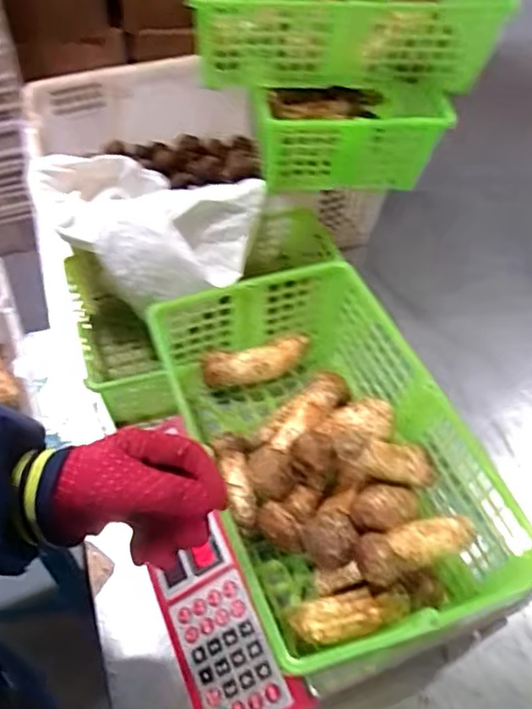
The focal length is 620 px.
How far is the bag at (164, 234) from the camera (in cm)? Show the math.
Edge pixels: (41, 201), (264, 201)
True size ≈ 28.4 cm
Size in pixels = 264 - 41 = 223 px
Depth = focal length * true size / size in pixels = 620 * 28.4 / 223 = 79.0 cm
